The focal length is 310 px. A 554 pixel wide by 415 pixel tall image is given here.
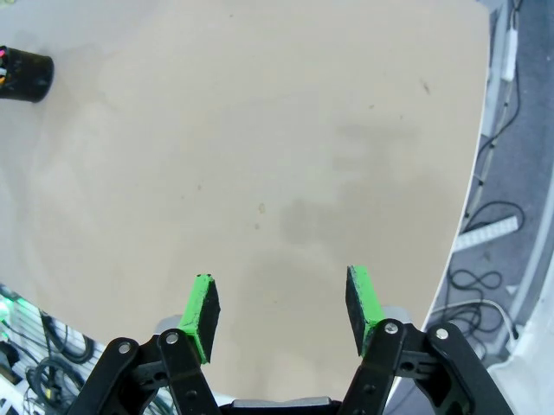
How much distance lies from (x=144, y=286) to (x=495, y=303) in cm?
147.6

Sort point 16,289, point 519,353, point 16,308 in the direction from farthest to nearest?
1. point 519,353
2. point 16,308
3. point 16,289

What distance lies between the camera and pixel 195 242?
36.9cm

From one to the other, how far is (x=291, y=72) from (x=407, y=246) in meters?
0.231

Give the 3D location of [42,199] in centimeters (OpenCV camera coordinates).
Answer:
(-37.7, -2.6, 40.5)

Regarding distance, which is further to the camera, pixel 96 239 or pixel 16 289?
pixel 16 289

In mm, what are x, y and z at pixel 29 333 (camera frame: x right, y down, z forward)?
(-717, 341, 658)

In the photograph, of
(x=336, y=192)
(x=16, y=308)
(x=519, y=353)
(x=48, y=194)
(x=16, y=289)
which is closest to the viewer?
(x=336, y=192)

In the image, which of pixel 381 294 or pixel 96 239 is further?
pixel 96 239

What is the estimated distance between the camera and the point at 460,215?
31.2 cm

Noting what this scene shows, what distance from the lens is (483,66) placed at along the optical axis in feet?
0.906

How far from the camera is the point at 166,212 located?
36.9 cm

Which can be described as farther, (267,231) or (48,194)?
(48,194)

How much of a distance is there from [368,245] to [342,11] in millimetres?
266

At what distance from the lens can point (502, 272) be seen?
1161 millimetres

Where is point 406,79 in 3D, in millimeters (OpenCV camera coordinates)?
(139, -147, 298)

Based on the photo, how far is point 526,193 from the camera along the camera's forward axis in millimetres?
1093

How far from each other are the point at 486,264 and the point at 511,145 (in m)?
0.539

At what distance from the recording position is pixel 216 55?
326mm

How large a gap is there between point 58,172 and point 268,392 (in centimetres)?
44.8

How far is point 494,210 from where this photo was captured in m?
1.141

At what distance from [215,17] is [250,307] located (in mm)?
355

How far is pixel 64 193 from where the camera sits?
0.394 metres
